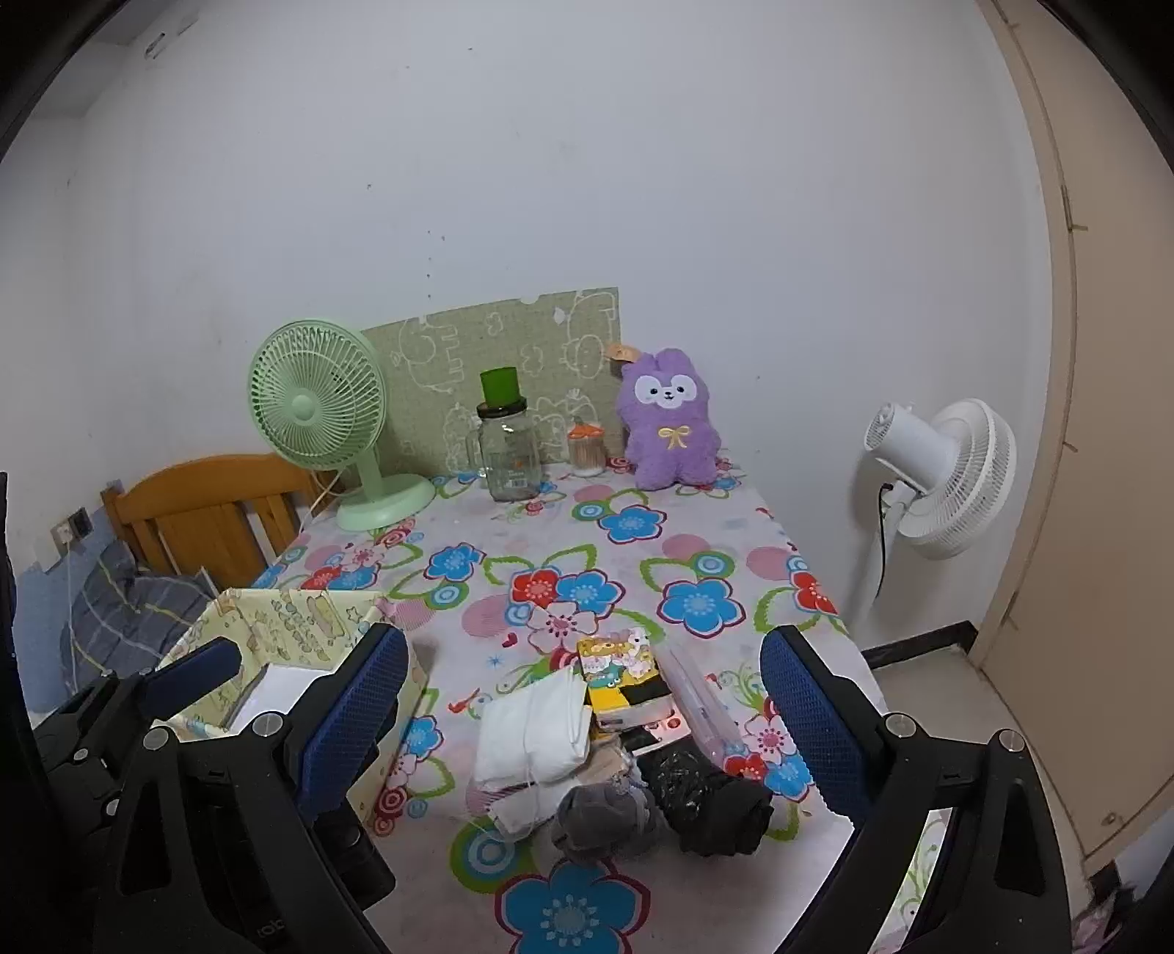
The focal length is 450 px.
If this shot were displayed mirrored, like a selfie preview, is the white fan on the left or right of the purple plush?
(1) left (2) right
1
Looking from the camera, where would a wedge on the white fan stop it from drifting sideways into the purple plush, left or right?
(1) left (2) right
1
